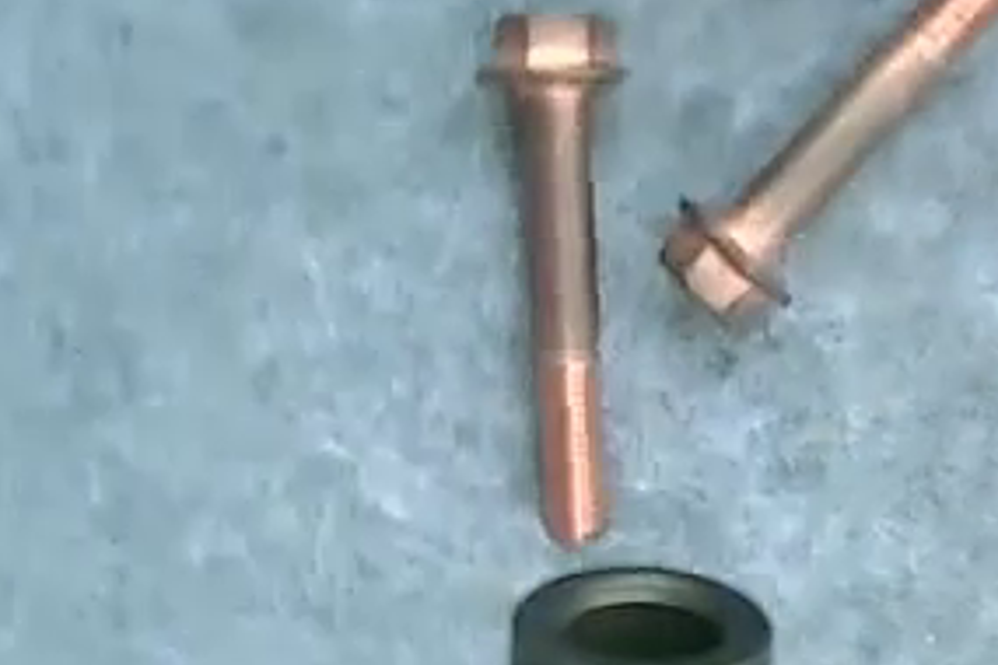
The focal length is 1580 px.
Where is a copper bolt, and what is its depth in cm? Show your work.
Pixel: (548, 61)
Endpoints: (551, 15), (551, 533)
Size in the image = 533 - 15 = 518 px
Real size ≈ 7.4 cm
Distance = focal length * real size / size in the image = 1580 * 7.4 / 518 = 22.6 cm
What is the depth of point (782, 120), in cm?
22.7
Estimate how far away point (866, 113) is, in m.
0.217
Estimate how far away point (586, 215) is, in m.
0.222
